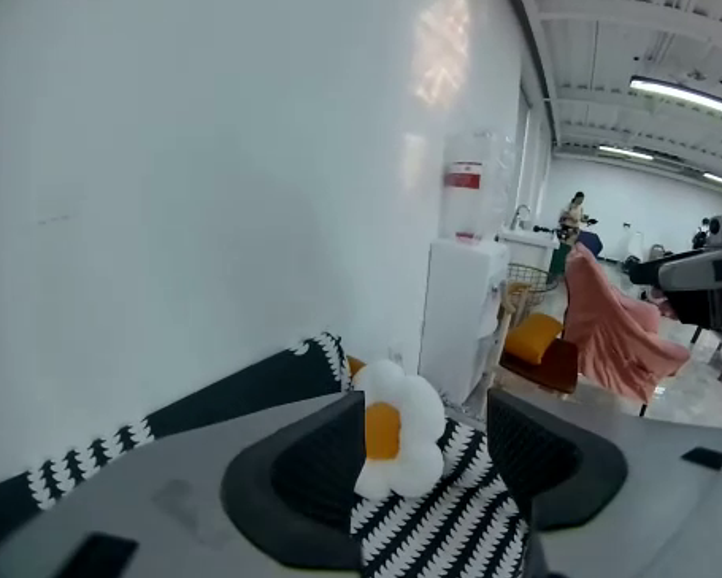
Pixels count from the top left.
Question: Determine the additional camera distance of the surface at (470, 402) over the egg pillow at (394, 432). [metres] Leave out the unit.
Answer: 0.630

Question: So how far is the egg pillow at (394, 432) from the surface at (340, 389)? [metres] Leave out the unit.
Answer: 0.193

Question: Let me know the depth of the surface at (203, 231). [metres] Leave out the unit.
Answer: 0.404

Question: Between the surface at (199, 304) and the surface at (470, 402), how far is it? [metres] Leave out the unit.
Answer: 1.234

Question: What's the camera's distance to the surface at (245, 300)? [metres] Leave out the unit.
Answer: 0.498

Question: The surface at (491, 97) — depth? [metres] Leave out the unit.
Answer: 0.992

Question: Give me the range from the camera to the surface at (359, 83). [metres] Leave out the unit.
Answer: 0.496

